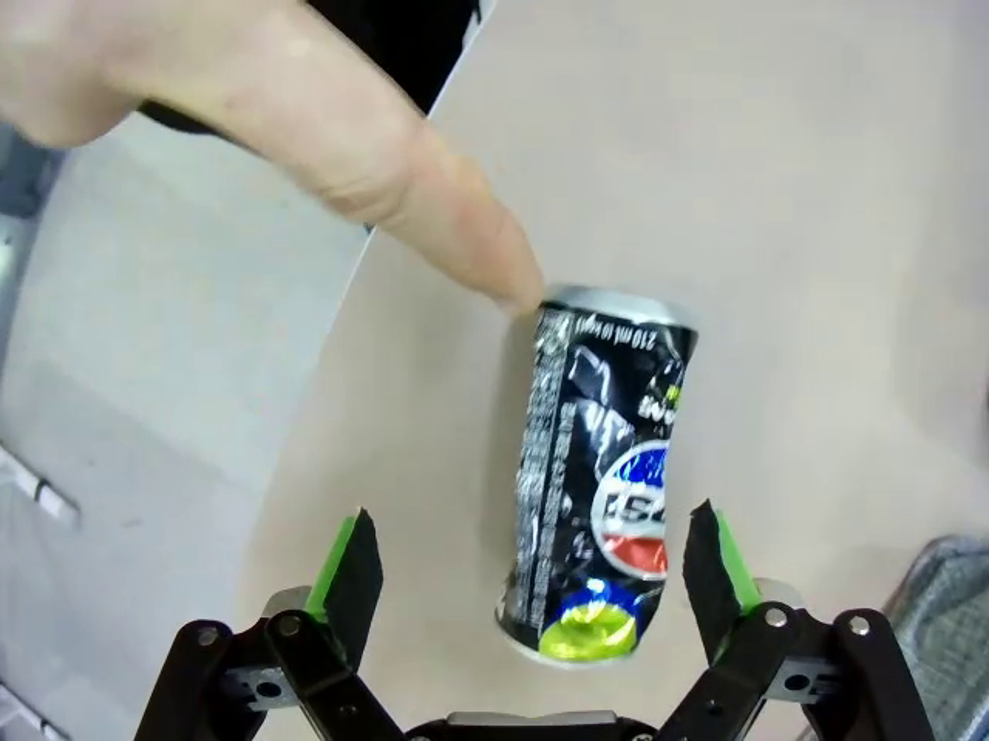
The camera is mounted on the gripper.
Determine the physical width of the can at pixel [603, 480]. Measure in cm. 4 centimetres
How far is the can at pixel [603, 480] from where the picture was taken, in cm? 15 centimetres
